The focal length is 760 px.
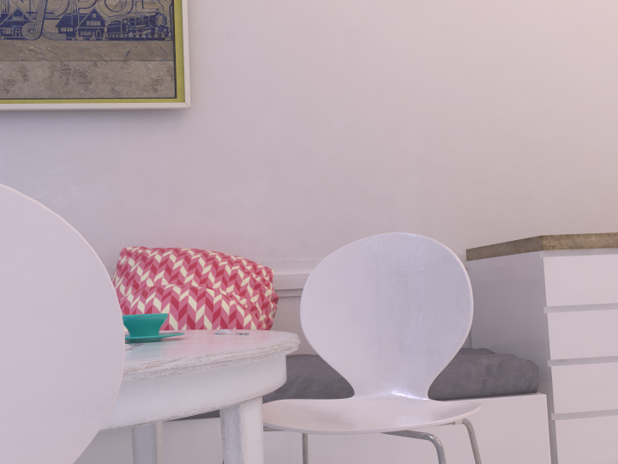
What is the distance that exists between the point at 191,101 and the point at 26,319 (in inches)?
86.4

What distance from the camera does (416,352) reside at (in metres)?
1.81

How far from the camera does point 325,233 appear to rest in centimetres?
287

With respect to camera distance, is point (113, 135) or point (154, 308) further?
point (113, 135)

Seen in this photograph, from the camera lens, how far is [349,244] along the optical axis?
1.92 m

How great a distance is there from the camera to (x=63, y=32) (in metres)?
2.73

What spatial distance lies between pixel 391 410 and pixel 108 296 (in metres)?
1.12

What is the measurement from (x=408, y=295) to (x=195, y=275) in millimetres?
859

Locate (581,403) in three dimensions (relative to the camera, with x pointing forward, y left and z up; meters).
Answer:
(2.22, -0.80, -0.50)

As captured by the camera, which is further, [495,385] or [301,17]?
[301,17]

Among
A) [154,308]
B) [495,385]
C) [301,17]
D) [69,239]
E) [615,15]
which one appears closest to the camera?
[69,239]

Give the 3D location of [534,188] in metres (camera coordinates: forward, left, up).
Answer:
(3.00, -0.89, 0.17)

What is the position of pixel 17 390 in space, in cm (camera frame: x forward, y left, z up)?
(72, 28, -15)

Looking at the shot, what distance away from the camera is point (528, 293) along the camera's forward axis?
235cm

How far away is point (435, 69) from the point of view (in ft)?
9.80

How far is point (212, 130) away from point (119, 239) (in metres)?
0.53

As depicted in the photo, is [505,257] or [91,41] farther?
[91,41]

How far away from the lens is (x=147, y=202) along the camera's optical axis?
2.78 m

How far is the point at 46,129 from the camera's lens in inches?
108

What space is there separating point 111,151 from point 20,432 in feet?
7.08

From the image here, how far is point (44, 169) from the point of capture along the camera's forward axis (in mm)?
2742

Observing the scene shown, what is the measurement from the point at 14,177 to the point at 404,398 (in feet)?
5.53

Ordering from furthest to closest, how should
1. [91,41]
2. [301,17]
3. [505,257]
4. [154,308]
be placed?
[301,17] > [91,41] > [505,257] > [154,308]
